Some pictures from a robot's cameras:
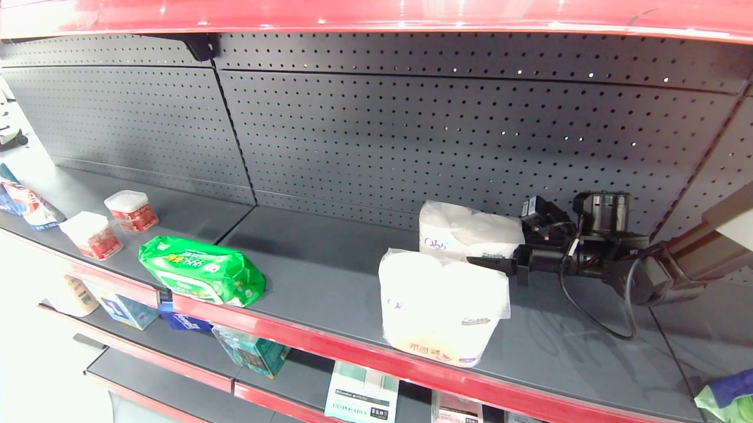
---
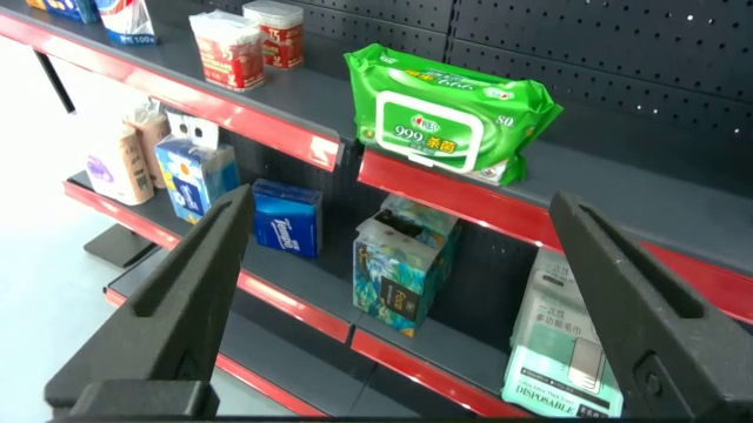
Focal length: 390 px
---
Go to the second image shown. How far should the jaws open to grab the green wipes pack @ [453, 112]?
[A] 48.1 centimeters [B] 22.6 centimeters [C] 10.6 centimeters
[C] 10.6 centimeters
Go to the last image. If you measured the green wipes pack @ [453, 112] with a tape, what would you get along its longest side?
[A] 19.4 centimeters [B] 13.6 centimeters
[A] 19.4 centimeters
